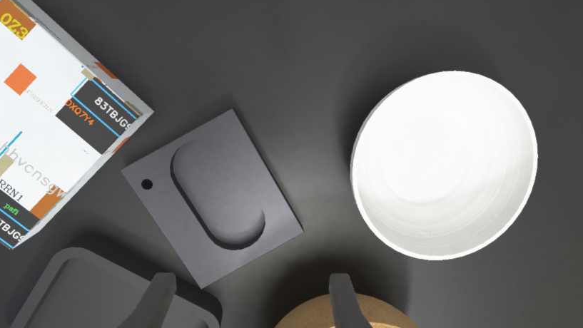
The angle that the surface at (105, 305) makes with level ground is 0 degrees.
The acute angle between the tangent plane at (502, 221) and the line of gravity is 5 degrees.
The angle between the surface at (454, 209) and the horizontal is 32 degrees.
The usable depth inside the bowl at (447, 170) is 4 centimeters.
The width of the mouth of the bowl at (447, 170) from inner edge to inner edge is 13 centimeters.
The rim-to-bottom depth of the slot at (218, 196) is 1 centimeter.
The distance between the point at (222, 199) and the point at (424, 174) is 16 centimeters.
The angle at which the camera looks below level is 77 degrees.
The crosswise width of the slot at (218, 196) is 5 centimeters.
